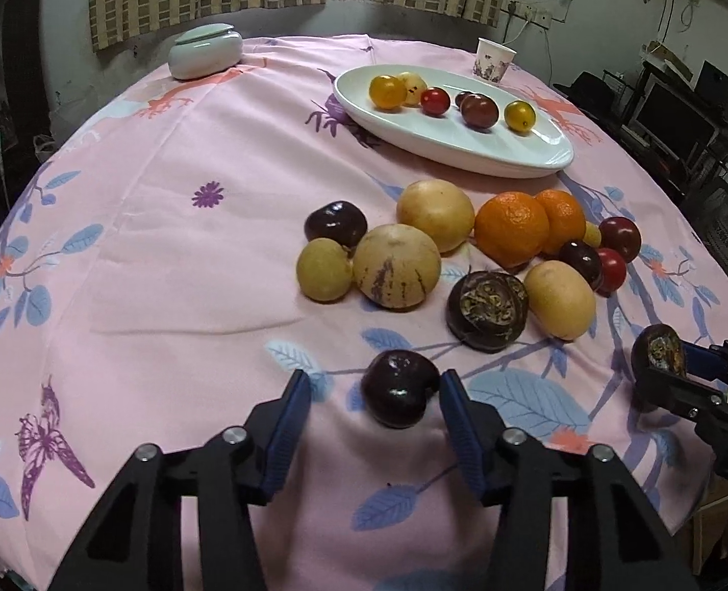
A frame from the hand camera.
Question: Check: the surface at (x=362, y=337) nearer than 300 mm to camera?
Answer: yes

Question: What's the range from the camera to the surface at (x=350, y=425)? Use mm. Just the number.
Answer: 119

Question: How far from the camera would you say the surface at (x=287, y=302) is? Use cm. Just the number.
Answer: 15.0

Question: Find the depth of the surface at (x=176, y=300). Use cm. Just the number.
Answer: 14.5

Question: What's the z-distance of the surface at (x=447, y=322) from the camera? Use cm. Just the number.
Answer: 15.1

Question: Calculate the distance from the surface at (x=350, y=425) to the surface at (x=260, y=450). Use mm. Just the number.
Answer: 51

